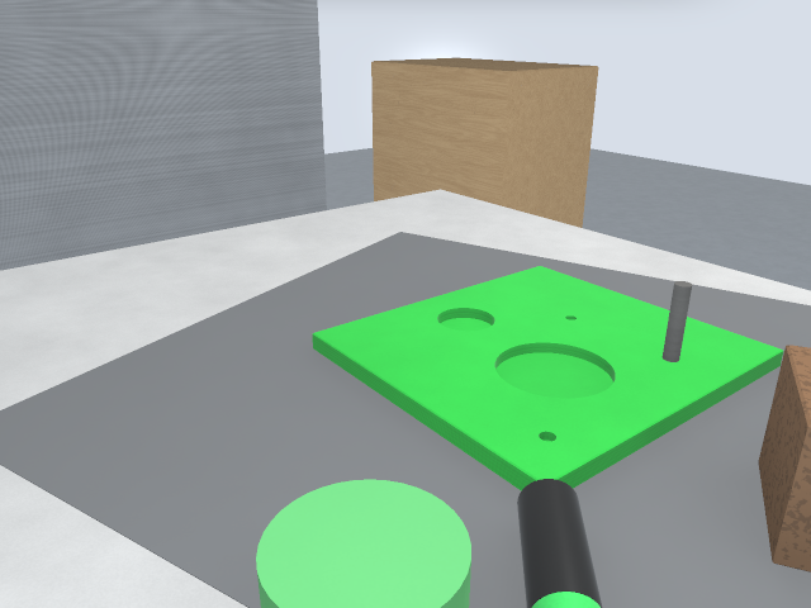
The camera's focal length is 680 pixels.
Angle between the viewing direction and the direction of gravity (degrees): 68
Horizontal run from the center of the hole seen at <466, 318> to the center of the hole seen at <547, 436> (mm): 105
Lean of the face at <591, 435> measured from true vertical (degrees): 90
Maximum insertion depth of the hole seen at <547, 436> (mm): 3
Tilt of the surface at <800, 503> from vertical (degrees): 0
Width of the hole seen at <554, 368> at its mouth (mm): 50
